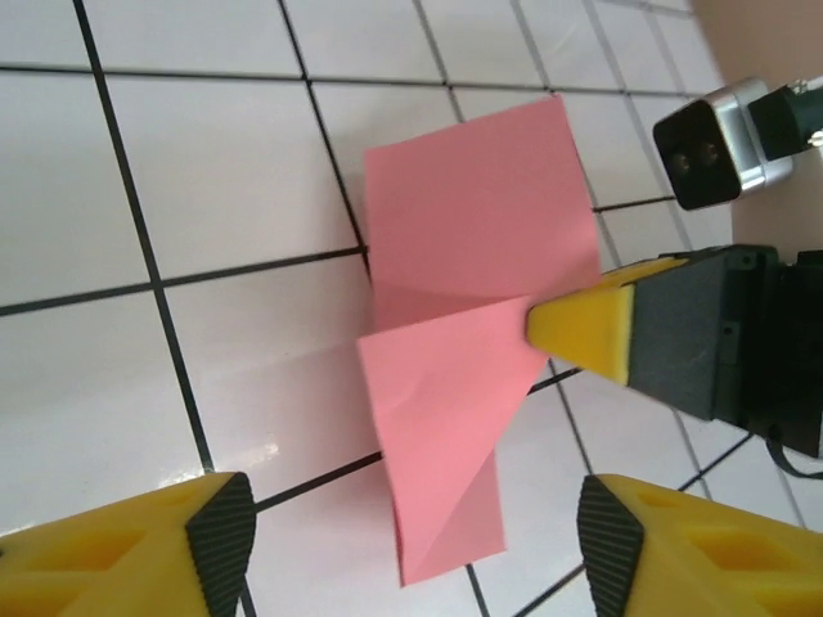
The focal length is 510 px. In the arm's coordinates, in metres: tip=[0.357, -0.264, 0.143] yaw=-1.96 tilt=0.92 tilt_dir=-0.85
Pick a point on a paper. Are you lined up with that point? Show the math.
Paper: pixel (481, 219)
Going straight down, the gripper lands at: (243, 491)
Error right in the image ≈ 0.065 m
Error up in the image ≈ 0.103 m
Image right, in the arm's axes = (cos(yaw), sin(yaw)) = (cos(-1.96), sin(-1.96)) = (-0.379, -0.925)
Image up, in the arm's axes = (-sin(yaw), cos(yaw)) = (0.925, -0.379)
Move = error right * image right + error up * image up = 0.065 * (-0.379, -0.925) + 0.103 * (0.925, -0.379) = (0.071, -0.099) m
Target = tip + move = (0.357, -0.264) + (0.071, -0.099) = (0.428, -0.363) m
Distance to move = sqrt(0.071^2 + (-0.099)^2) = 0.122 m
Lined up (within 0.02 m)? 0.122 >= 0.02, so no
